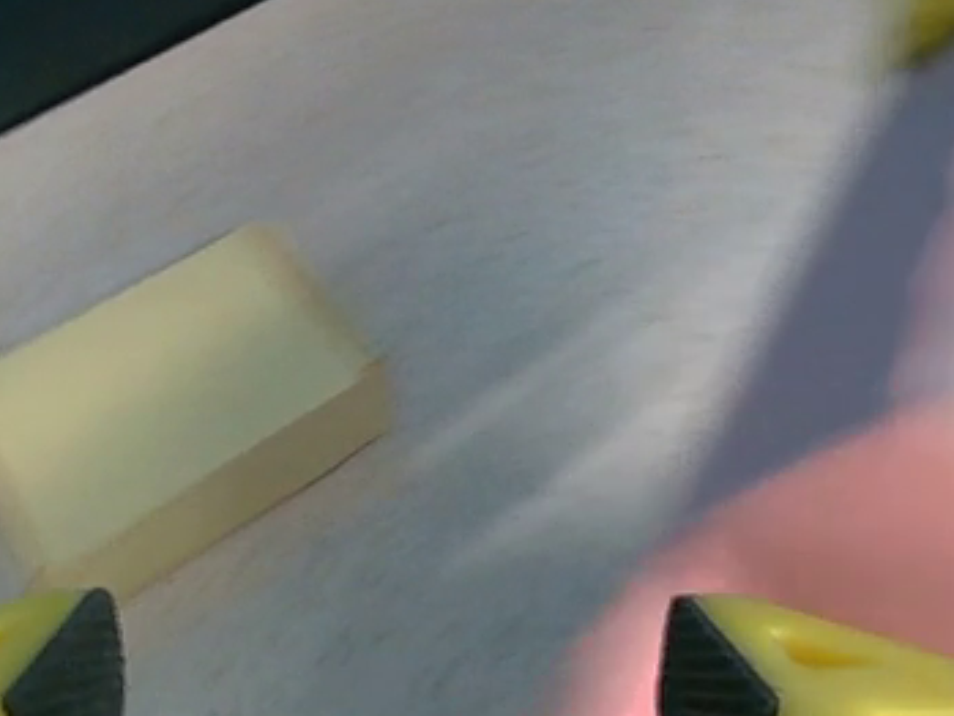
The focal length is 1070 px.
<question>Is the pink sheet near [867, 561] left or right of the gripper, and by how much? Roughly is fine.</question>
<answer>4 cm to the right</answer>
